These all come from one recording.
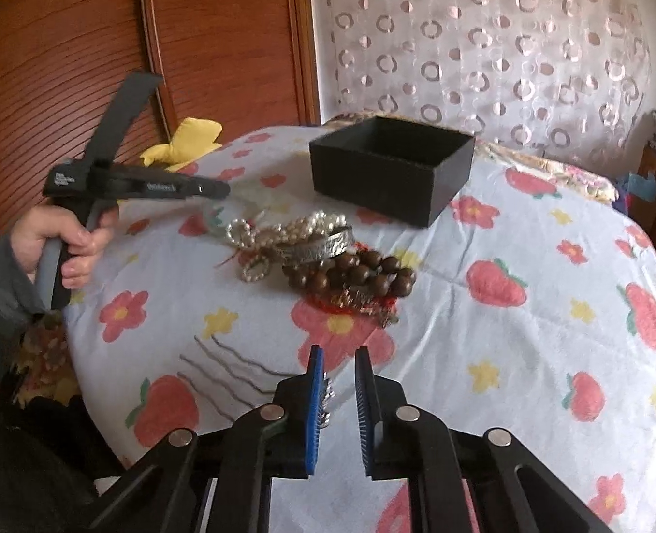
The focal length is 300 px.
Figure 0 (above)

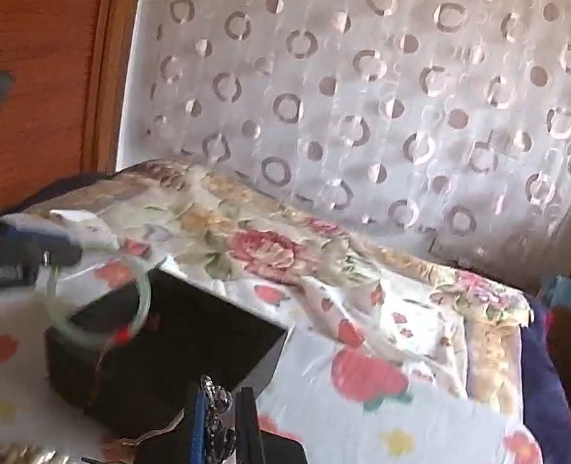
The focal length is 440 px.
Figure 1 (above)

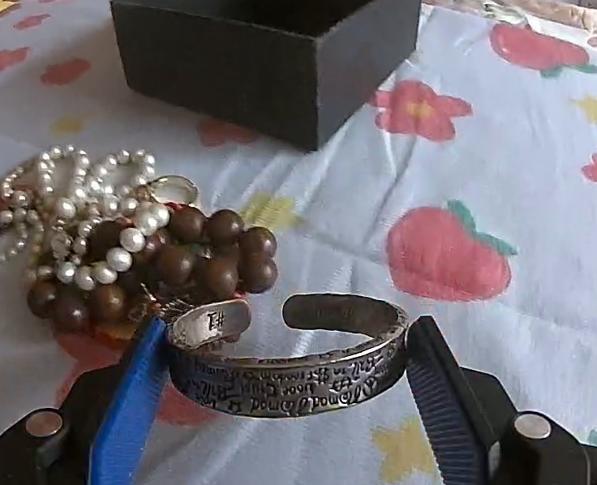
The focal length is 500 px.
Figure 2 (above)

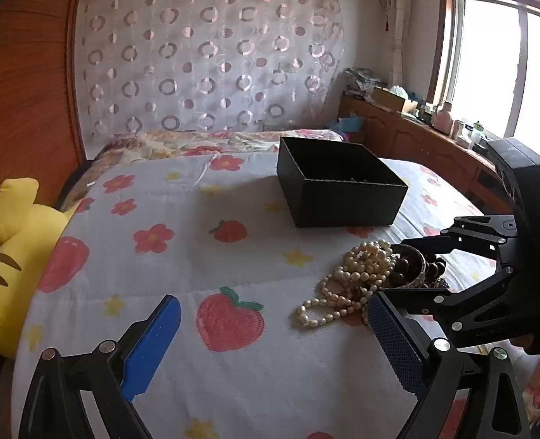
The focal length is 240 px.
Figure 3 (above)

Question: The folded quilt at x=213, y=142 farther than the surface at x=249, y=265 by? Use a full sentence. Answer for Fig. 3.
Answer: The folded quilt at x=213, y=142 is more remote from the camera than the surface at x=249, y=265 by 38.5 inches.

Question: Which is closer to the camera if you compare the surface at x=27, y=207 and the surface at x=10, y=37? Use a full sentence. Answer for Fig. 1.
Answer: Of the surface at x=10, y=37 and the surface at x=27, y=207, the one nearer the lens is the surface at x=10, y=37.

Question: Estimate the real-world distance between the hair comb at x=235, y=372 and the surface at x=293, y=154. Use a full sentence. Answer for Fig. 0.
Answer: Going straight from the hair comb at x=235, y=372 to the surface at x=293, y=154 covers 12.6 inches.

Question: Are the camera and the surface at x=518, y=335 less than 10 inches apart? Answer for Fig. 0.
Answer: Yes

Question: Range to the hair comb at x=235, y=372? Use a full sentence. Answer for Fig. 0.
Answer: The hair comb at x=235, y=372 sits 6.2 inches from the camera.

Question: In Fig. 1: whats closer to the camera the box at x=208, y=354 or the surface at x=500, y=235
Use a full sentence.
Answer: Between the box at x=208, y=354 and the surface at x=500, y=235, the one that comes first in depth is the box at x=208, y=354.

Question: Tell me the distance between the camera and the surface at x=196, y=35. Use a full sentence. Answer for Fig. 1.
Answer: The range from the camera to the surface at x=196, y=35 is 79.6 inches.

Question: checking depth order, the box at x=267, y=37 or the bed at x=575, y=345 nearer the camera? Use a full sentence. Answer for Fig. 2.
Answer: Comparing the box at x=267, y=37 with the bed at x=575, y=345, the nearer to the camera is the bed.

